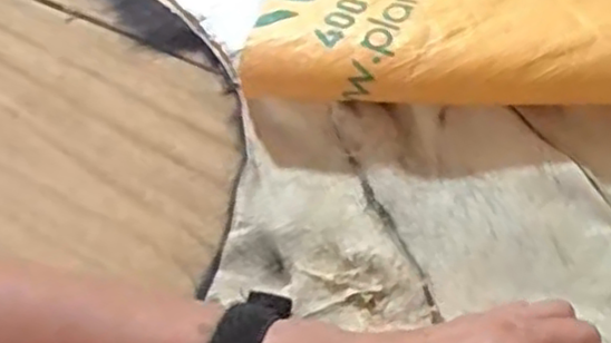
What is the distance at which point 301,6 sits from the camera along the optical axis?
0.491 meters

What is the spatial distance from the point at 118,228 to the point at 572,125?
282 millimetres

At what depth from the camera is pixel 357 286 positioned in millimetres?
442

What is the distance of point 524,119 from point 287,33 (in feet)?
0.507

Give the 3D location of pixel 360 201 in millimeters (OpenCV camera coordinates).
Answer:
(34, 17, 464)

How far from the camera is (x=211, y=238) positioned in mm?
480

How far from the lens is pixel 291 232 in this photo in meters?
0.462

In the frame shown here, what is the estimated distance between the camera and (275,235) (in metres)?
0.464

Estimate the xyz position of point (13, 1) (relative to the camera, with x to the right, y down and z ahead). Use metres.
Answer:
(-0.204, -0.125, 0.603)

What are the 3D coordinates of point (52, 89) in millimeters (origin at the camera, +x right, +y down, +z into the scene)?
(-163, -57, 558)

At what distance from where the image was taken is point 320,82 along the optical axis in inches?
18.18

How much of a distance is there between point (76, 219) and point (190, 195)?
6.8 centimetres

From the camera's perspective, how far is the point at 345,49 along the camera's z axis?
461 millimetres

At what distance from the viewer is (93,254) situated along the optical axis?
1.630 ft

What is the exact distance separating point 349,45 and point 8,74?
246 mm

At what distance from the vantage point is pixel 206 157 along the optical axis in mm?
512

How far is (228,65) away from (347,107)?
0.298ft
